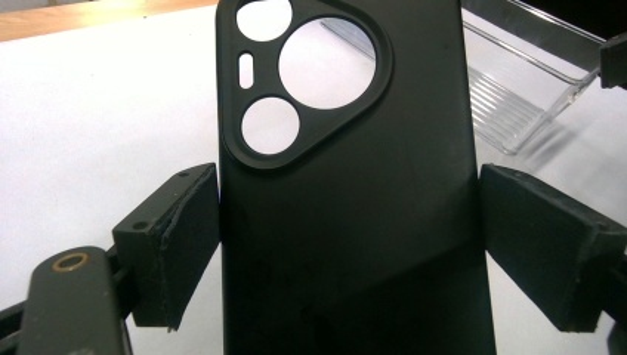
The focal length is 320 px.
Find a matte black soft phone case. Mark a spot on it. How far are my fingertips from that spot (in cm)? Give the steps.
Where the fingertips would meet: at (342, 196), depth ≈ 11.2 cm
Matte black soft phone case: at (355, 274), depth ≈ 8.0 cm
Ahead = object depth - fingertip depth = 8.0 - 11.2 = -3.2 cm
Right of the fingertips ≈ 0.0 cm
Down from the fingertips ≈ 1.8 cm
Straight-line distance = √(ahead² + right² + down²) = √((-3.2)² + 0.0² + 1.8²) = 3.7 cm
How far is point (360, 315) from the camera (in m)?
0.079
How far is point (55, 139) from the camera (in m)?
0.212
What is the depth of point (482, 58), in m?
0.357
